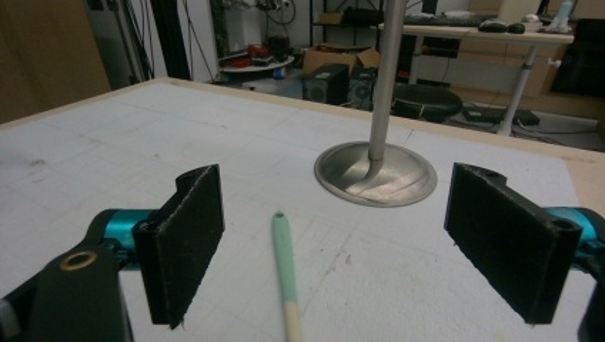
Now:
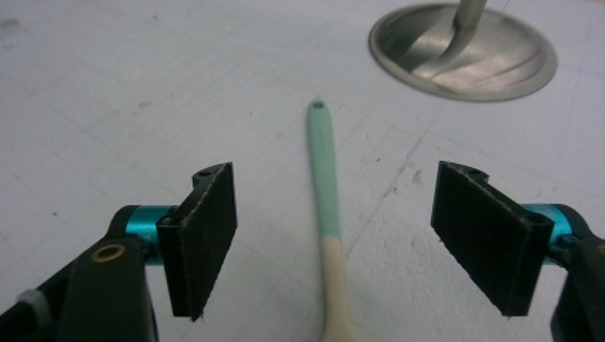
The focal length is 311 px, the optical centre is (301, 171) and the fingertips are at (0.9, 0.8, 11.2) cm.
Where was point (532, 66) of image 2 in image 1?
[423, 182]
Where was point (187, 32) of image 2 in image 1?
[182, 165]
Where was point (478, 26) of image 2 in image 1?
[384, 157]
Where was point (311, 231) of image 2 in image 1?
[277, 300]
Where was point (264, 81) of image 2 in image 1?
[241, 200]
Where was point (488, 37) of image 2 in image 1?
[394, 165]
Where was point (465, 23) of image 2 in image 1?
[375, 155]
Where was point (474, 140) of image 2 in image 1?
[386, 233]
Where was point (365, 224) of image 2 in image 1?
[314, 293]
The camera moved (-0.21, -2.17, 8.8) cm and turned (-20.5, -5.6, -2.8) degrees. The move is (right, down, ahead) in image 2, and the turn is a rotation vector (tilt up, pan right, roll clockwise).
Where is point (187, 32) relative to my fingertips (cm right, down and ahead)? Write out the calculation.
In image 1: (182, 165)
Lens distortion: small
With the camera's turn undone = (182, 165) rotated by (20.5, 5.6, 2.8) degrees = (212, 44)
Disparity in x = 212 - 187 = 25 px
Pixels from centre = 212 - 301 = -89 px
Depth = (focal length * move right - pixels from centre * move ahead) / disparity = (311 * (-0.21) - (-89) * 8.8) / 25 = (-65.31 - (-783.2)) / 25 = 717.89 / 25 = 28.7 cm
Right of the camera ≈ -10.6 cm
Down from the camera ≈ -13.0 cm
From the fingertips = (right, down, depth) - fingertips = (-10.6, -13.0, 28.7) - (0.9, 0.8, 11.2) = (-11.5, -13.8, 17.5) cm
If I closed now, would that point be between the fingertips? no
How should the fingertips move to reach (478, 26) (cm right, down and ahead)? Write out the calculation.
In image 1: (384, 157)
Lens distortion: small
With the camera's turn undone = (384, 157) rotated by (20.5, 5.6, 2.8) degrees = (430, 41)
Disparity in x = 430 - 478 = -48 px
Pixels from centre = 430 - 301 = 129 px
Depth = (focal length * move right - pixels from centre * move ahead) / disparity = (311 * (-0.21) - 129 * 8.8) / (-48) = (-65.31 - 1135.2) / (-48) = -1200.51 / (-48) = 25.0 cm
Right of the camera ≈ 14.4 cm
Down from the camera ≈ -11.8 cm
From the fingertips = (right, down, depth) - fingertips = (14.4, -11.8, 25.0) - (0.9, 0.8, 11.2) = (13.5, -12.6, 13.8) cm
If I closed now, would that point be between the fingertips? no
